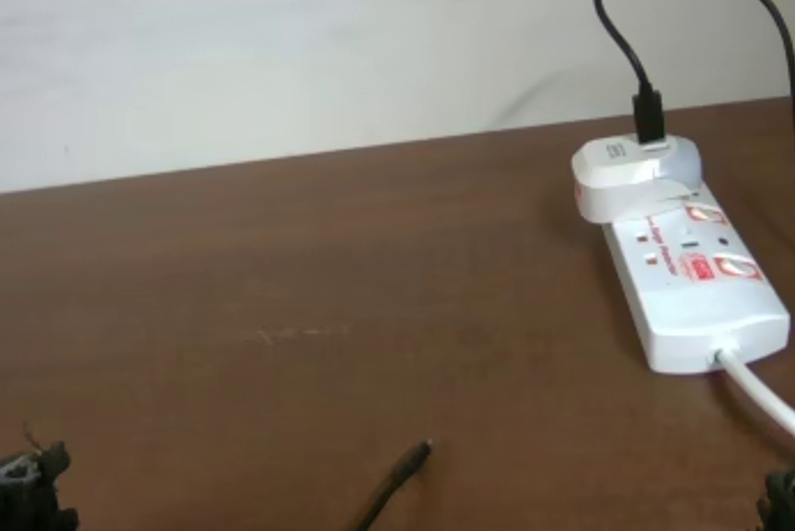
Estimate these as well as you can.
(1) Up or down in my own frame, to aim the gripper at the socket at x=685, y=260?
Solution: Shift down.
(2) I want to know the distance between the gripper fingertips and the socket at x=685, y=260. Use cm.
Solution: The socket at x=685, y=260 is 32.0 centimeters away.
